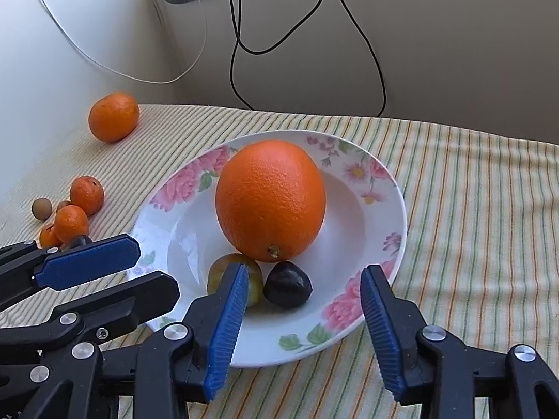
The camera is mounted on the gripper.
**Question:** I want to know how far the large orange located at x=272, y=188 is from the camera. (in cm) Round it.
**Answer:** 16 centimetres.

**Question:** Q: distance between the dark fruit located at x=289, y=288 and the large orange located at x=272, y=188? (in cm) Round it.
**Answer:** 5 centimetres.

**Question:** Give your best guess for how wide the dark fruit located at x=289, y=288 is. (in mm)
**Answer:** 24 millimetres.

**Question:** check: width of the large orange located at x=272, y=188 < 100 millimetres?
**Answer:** Yes.

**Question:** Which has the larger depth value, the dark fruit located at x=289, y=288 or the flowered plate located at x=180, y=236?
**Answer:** The flowered plate.

